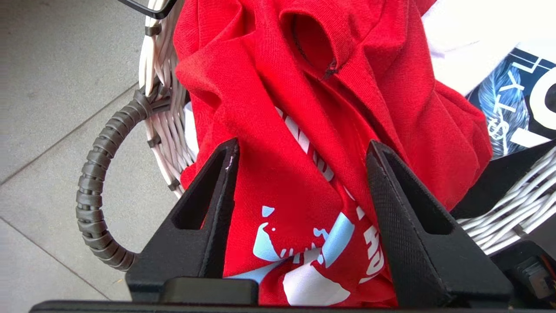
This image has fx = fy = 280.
What's the as-the-crow-flies distance from point (x=490, y=274) to the garment at (x=313, y=108)? No need to be exact. Don't use digits.
Answer: Eight centimetres
Tell me the distance between the camera and the garment at (x=313, y=108). No need to be exact. Don't use digits.
Answer: Eleven centimetres
How far does the black ribbed loop handle at (x=93, y=191) lie from the point of view of this shot? No need to be exact. Don't use digits.
Answer: Fifteen centimetres
What's the camera depth reading for point (x=398, y=80)? No need to be exact. Don't use digits.
Answer: Fourteen centimetres
